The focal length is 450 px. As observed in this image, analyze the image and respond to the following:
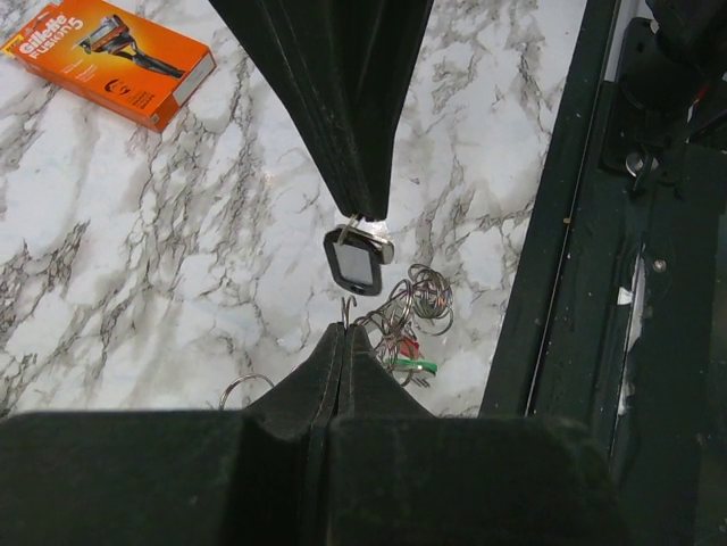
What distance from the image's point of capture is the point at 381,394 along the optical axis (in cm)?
8.7

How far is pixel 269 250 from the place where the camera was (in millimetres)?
389

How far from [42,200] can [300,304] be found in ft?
0.873

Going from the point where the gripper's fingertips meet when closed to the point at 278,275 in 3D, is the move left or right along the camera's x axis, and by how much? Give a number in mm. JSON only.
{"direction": "left", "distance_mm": 69}

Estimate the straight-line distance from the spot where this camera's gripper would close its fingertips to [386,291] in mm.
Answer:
227

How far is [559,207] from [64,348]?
1.455 ft

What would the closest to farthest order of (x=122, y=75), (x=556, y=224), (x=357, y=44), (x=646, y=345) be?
(x=357, y=44) → (x=646, y=345) → (x=556, y=224) → (x=122, y=75)

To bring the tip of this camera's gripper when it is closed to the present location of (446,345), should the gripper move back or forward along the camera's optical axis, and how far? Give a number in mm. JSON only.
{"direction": "forward", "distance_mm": 210}

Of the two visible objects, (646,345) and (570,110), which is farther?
(570,110)

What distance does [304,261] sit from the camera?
0.386 meters

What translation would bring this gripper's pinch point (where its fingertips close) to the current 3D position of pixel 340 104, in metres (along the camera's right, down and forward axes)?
(-0.001, -0.066, -0.029)

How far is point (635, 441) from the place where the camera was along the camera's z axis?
330 mm

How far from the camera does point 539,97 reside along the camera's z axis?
0.445 meters

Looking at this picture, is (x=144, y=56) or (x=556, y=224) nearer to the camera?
(x=556, y=224)

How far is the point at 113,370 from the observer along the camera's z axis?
0.354m

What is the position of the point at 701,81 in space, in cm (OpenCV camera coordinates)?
(28.8, -16.9, 37.9)

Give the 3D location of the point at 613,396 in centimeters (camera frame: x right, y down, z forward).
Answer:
(19.3, 9.2, 34.3)

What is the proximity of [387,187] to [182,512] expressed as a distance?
0.416 ft

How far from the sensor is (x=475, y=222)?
39.7cm

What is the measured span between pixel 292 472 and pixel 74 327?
0.397 m

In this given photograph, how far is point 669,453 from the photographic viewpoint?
1.072 ft

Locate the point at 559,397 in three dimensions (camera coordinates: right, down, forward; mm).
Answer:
(151, 93, 345)

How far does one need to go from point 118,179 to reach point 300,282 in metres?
0.206

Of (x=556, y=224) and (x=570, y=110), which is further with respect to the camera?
(x=570, y=110)

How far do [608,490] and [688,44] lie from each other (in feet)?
1.425

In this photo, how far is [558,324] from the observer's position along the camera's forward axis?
36.6cm

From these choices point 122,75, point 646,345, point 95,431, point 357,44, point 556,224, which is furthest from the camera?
point 122,75
